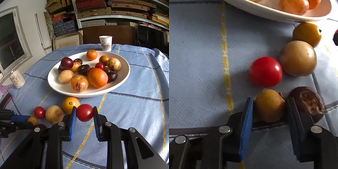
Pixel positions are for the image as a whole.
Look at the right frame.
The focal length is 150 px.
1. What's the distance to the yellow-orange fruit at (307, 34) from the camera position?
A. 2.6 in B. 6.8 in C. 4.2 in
B.
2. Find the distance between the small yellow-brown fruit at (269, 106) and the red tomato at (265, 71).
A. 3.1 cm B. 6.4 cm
A.
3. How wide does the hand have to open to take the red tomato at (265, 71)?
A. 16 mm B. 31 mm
B.
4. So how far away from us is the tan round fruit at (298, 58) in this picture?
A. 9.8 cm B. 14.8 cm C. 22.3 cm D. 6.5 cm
B.
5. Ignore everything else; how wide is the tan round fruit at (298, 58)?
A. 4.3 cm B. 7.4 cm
A.
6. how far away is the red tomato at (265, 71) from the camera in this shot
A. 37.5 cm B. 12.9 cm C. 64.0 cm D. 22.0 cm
B.
